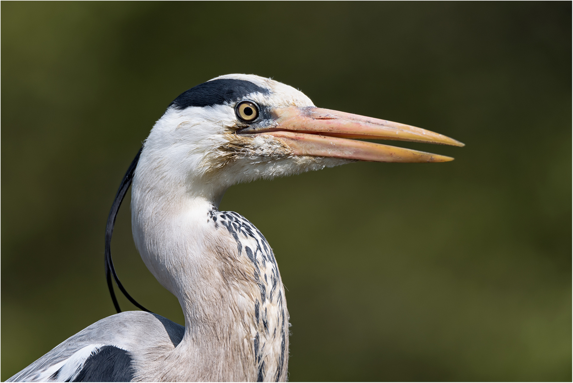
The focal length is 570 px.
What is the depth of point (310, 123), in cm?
43.0
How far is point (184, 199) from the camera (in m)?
0.420
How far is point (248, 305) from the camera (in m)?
0.401
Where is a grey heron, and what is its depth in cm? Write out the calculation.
Location: (218, 239)
Edge pixels: (122, 380), (308, 98)
Size in the image = sqrt((308 - 122)^2 + (380 - 98)^2) = 338 px
Physical size ≈ 25.0 cm
Distance = focal length * physical size / size in the image = 570 * 25.0 / 338 = 42.2 cm
